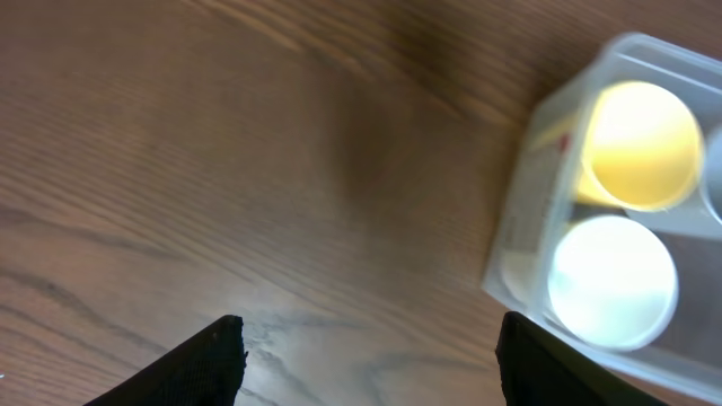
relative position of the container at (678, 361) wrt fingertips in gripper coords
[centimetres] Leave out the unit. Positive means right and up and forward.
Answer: [+26.6, -18.1, +15.0]
